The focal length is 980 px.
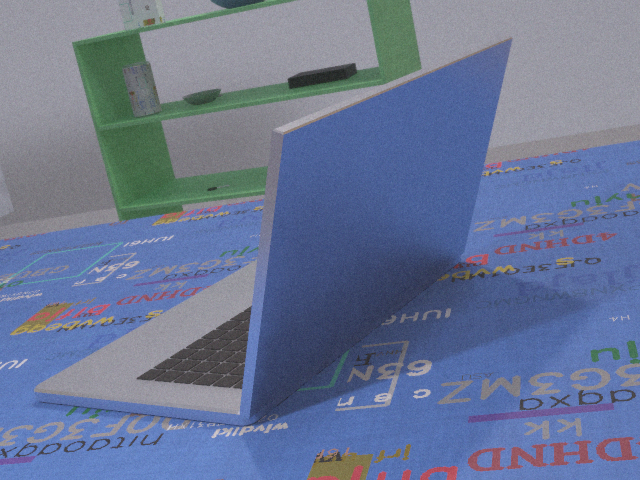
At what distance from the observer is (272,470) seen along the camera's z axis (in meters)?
0.580

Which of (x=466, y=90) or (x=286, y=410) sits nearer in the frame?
(x=286, y=410)

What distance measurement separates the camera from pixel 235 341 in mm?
769

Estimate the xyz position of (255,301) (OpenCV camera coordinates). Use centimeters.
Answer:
(-3.9, 3.8, 60.0)

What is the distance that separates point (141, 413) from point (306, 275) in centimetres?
16.7

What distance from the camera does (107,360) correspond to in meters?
0.791

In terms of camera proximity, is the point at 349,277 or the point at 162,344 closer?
the point at 349,277

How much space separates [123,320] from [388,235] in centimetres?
32.1

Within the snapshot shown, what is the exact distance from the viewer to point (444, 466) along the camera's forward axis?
1.782 ft

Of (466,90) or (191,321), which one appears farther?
(191,321)

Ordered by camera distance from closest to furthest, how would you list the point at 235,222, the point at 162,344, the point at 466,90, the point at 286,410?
the point at 286,410, the point at 466,90, the point at 162,344, the point at 235,222

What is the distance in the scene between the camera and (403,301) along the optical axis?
0.802 m

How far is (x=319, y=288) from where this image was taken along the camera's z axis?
0.657 m

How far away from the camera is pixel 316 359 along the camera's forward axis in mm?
695

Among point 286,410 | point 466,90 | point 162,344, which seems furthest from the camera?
point 162,344

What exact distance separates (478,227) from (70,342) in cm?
41.0

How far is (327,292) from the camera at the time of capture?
0.670 metres

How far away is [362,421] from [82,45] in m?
1.823

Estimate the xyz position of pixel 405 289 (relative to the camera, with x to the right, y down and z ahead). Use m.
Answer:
(0.069, 0.040, 0.796)

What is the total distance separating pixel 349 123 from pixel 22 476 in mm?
313

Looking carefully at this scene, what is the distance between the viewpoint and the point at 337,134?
601 millimetres

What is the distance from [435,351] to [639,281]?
17.6 centimetres

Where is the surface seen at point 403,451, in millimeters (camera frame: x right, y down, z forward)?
(48, 122, 569)
